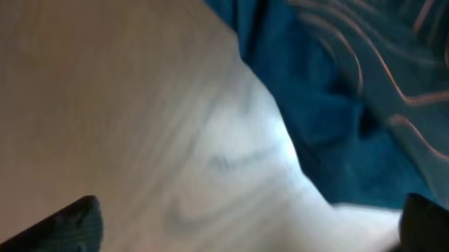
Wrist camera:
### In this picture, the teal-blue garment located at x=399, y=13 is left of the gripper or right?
Pretty sure it's right.

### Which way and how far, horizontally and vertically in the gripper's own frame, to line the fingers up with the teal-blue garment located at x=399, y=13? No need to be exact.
The gripper should go 0.08 m right and 0.04 m up.

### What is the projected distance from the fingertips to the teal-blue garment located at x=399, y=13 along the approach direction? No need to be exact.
I'd say 0.10 m.

